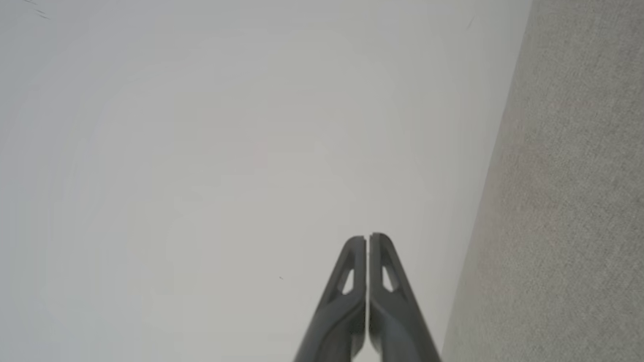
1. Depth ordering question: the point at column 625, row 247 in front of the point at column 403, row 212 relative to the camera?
yes
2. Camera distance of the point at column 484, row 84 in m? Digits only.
0.537
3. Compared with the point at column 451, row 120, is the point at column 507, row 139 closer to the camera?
yes
